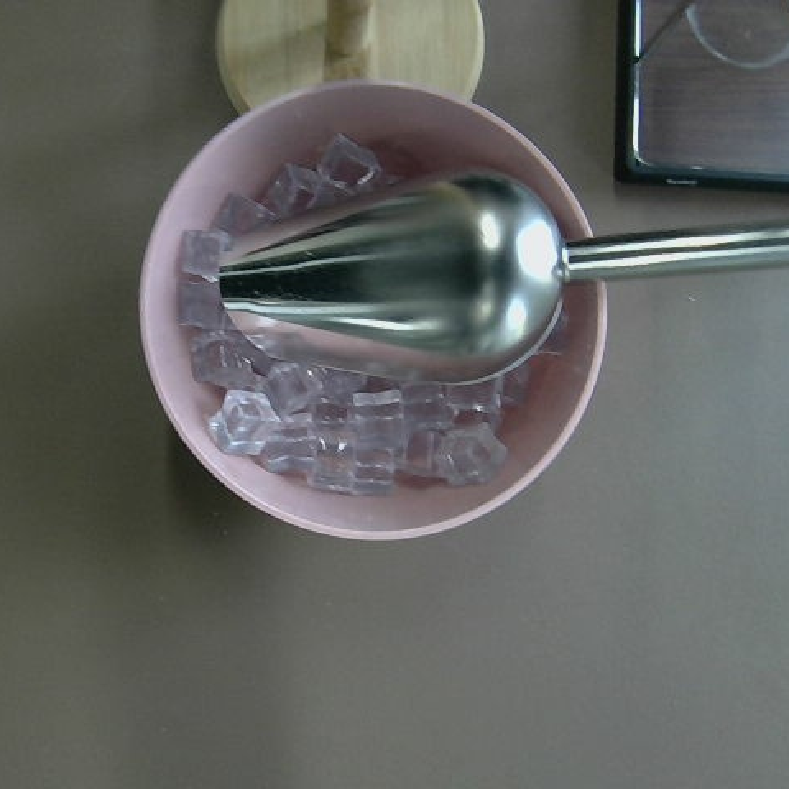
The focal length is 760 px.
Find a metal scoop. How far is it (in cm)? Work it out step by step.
Location: (429, 280)
Opposite edges: (506, 177), (540, 344)
Apparent span = √((540 - 506)² + (344 - 177)²) = 170 px
True span ≈ 7.1 cm
Depth = focal length × true span / apparent span = 760 × 7.1 / 170 = 31.7 cm
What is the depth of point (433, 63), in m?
0.426
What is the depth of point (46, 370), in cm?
42.0
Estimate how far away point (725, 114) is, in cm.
42.4
